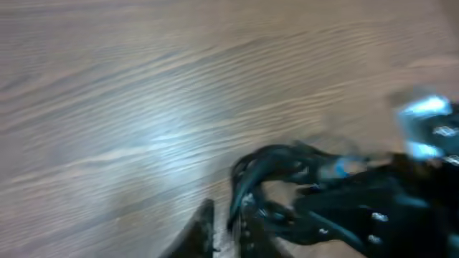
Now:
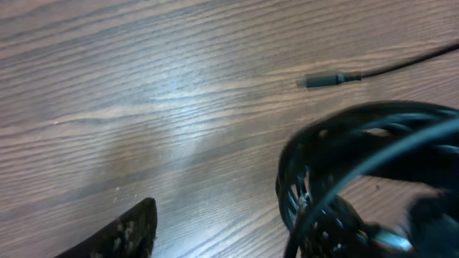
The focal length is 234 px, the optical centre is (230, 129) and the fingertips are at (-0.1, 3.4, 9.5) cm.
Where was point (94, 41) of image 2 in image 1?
[99, 100]
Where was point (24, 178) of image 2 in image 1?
[39, 215]
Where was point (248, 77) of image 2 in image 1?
[223, 118]
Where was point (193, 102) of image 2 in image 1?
[178, 142]
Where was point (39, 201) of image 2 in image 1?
[51, 234]
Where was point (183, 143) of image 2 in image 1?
[173, 176]
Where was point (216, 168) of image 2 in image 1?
[201, 196]
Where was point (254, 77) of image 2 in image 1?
[228, 118]
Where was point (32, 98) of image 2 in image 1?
[50, 148]
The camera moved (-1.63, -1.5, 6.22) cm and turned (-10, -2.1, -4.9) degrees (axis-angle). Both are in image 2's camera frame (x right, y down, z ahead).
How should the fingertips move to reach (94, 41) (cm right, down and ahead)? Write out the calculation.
Same point in image 1: (99, 100)
Lens distortion: small
Without the rotation = (99, 100) rotated by (10, 2.1, 4.9) degrees = (110, 47)
Shift in x = 110 - 94 = 16 px
Pixels from centre = 110 - 230 = -120 px
Depth = (focal length * move right - pixels from centre * move ahead) / shift = (234 * (-1.63) - (-120) * 6.22) / 16 = (-381.42 - (-746.4)) / 16 = 364.98 / 16 = 22.8 cm
Right of the camera: about -13.4 cm
Down from the camera: about -8.7 cm
From the fingertips = (right, down, depth) - fingertips = (-13.4, -8.7, 22.8) - (-0.1, 3.4, 9.5) = (-13.3, -12.1, 13.3) cm
Between the fingers? no
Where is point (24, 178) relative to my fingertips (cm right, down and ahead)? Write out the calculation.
Same point in image 1: (39, 215)
Lens distortion: small
Without the rotation = (39, 215) rotated by (10, 2.1, 4.9) degrees = (56, 154)
Shift in x = 56 - 24 = 32 px
Pixels from centre = 56 - 230 = -174 px
Depth = (focal length * move right - pixels from centre * move ahead) / shift = (234 * (-1.63) - (-174) * 6.22) / 32 = (-381.42 - (-1082.28)) / 32 = 700.86 / 32 = 21.9 cm
Right of the camera: about -19.6 cm
Down from the camera: about 4.7 cm
From the fingertips = (right, down, depth) - fingertips = (-19.6, 4.7, 21.9) - (-0.1, 3.4, 9.5) = (-19.5, 1.3, 12.4) cm
Between the fingers? no
